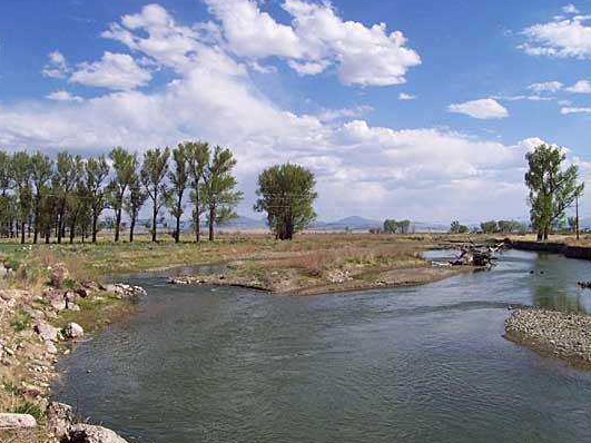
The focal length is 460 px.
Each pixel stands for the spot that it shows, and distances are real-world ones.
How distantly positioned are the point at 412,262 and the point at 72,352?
1457 inches

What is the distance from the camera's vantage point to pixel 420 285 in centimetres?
3394

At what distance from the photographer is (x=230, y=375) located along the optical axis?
14.0 m

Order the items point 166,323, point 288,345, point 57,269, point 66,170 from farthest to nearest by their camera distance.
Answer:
point 66,170 > point 57,269 > point 166,323 > point 288,345

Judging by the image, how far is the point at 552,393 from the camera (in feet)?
41.3

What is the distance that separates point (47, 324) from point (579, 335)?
20757 millimetres

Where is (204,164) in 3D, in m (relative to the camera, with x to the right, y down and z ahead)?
(-14.40, -9.01, 72.80)

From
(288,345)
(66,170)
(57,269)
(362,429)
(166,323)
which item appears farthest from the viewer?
(66,170)

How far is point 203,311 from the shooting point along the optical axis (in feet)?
78.3

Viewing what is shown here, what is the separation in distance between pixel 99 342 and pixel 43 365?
136 inches

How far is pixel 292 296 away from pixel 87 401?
17899mm

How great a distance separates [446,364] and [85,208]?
70.6 metres

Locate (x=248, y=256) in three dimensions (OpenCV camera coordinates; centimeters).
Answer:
(-566, 426, 5584)

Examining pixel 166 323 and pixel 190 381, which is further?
pixel 166 323

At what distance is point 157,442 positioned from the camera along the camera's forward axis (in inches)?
388

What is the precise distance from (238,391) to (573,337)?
43.0 ft

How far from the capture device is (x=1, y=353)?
42.5 feet

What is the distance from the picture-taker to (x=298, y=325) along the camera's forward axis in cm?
2068

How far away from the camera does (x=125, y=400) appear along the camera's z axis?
39.6 ft

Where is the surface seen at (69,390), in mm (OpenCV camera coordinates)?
(-6250, 4667, 12721)

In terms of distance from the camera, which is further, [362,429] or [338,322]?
[338,322]

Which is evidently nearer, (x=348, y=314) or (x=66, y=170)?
(x=348, y=314)

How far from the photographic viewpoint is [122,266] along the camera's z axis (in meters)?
42.4
